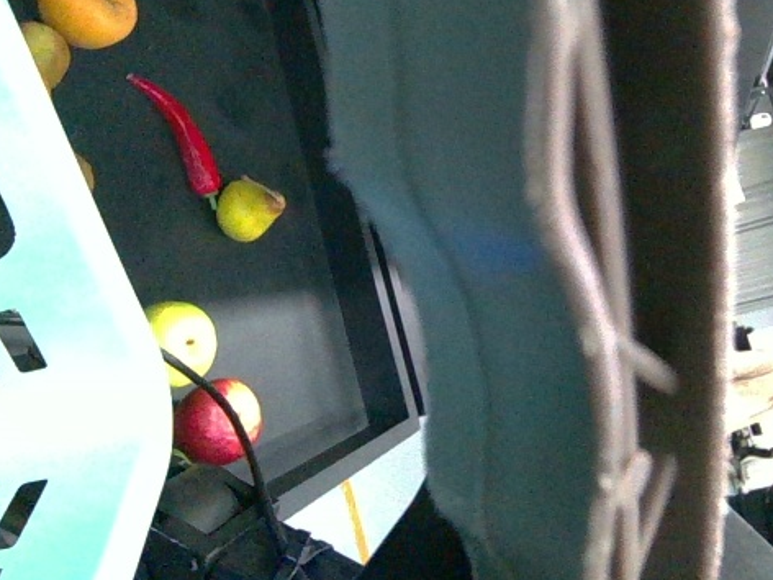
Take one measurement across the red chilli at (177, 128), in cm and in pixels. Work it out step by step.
Actual size: about 13.6 cm
Endpoints: (149, 81), (216, 193)
Apparent size = sqrt((216 - 149)^2 + (193 - 81)^2) = 131 px
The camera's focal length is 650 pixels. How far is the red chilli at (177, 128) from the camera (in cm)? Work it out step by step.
Depth = focal length * actual size / apparent size = 650 * 13.6 / 131 = 67.5 cm
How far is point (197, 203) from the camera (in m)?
0.72
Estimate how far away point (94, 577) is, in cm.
18.2
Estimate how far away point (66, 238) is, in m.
0.20
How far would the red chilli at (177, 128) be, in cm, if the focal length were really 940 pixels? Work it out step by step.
Depth = focal length * actual size / apparent size = 940 * 13.6 / 131 = 97.6 cm
